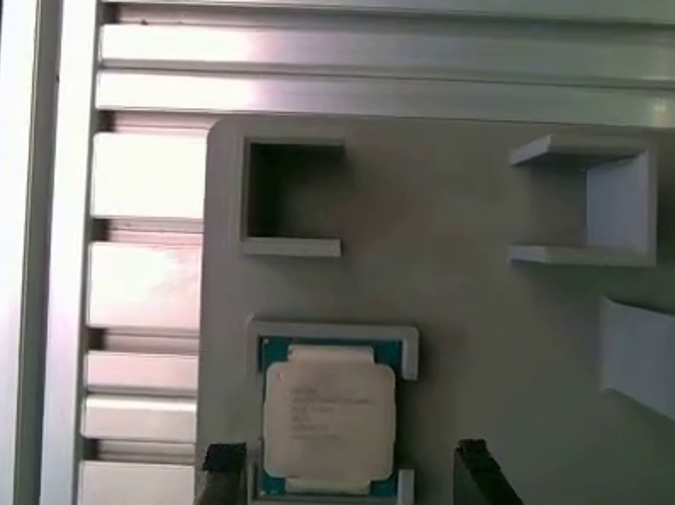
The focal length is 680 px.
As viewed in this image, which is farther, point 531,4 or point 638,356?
point 531,4

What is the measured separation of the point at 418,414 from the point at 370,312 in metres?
0.039

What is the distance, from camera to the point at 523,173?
240 mm

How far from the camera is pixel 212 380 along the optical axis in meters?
0.239

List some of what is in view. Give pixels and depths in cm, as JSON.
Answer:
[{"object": "cpu", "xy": [328, 424], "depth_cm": 22.6}]

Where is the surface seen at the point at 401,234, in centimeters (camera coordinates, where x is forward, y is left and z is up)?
(23.9, -2.2, 0.7)

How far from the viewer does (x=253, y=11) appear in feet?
0.795

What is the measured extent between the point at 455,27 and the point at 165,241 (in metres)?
0.133

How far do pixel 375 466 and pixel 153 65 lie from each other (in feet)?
0.532

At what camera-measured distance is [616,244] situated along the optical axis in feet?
0.719

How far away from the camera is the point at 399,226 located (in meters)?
0.239

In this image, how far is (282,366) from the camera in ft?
0.739

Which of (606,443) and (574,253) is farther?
(606,443)

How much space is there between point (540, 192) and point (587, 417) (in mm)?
81

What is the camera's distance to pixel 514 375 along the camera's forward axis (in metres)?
0.243

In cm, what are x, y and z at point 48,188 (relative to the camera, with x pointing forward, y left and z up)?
(24.5, 10.8, 2.4)

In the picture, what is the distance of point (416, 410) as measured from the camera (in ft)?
0.793
